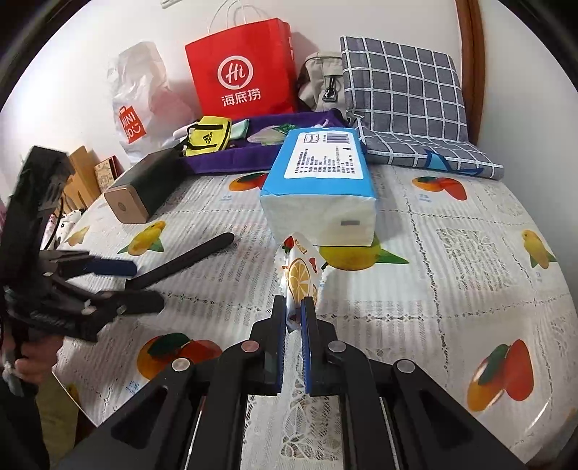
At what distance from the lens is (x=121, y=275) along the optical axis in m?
0.184

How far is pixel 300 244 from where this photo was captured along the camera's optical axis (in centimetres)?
14.6

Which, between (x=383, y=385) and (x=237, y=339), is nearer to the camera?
(x=383, y=385)

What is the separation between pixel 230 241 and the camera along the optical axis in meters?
0.213

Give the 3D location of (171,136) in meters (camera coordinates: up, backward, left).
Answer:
(0.275, -0.447, 0.306)

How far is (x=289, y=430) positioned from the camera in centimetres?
9.8

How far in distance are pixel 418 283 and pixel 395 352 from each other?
6.0 cm

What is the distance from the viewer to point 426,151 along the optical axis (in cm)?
26.6

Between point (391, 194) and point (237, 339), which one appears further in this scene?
point (391, 194)

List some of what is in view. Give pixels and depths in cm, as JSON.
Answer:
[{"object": "yellow pouch", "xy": [210, 137], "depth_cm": 35.4}, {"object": "purple tray", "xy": [258, 148], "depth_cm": 29.6}, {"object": "white plastic bag", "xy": [141, 98], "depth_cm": 33.8}, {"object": "small fruit-printed sachet", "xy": [300, 271], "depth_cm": 13.0}, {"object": "blue tissue pack", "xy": [322, 174], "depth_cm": 17.2}, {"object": "red paper bag", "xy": [242, 69], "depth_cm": 36.5}]

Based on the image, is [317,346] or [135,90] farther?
[135,90]

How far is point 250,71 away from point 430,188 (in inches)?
16.90

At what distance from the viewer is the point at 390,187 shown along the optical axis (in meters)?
0.249

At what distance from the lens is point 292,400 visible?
11.1 centimetres

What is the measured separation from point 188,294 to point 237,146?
31.7 cm

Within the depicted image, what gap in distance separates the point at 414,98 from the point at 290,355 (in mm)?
470

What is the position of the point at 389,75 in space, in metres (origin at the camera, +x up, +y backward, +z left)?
(0.322, -0.299, -0.182)

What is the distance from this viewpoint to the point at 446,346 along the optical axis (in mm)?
116
